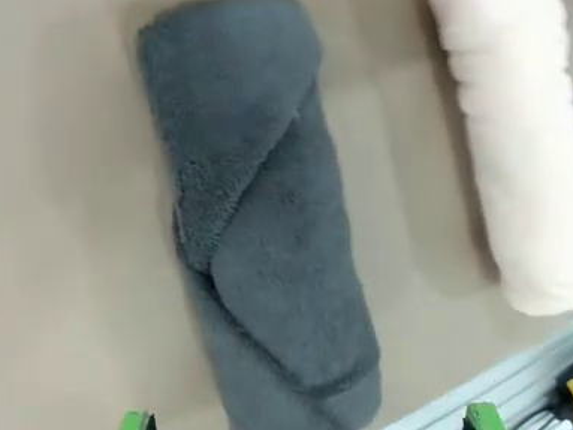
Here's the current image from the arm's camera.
If I'm looking through this camera, how far away is the dark grey rolled terry towel at (259, 225)? No need to be exact. Don't use digits.
Answer:
Twenty-three centimetres.
If I'm looking through this camera, how far away is the spot at pixel (5, 405)? No need to be exact. Don't use digits.
Answer:
Twenty-six centimetres.
If I'm looking through this camera, how far away is the spot at pixel (557, 104)? No need to be exact. Don't use digits.
Answer:
Twenty-eight centimetres.
If I'm looking through this camera, how far away is the spot at pixel (540, 366)? No need to be exact. Don't use digits.
Answer:
Fifty-nine centimetres.
If I'm looking through this camera, how far away is the spot at pixel (355, 240)? No need to be exact. Don't use digits.
Answer:
Thirty-two centimetres.
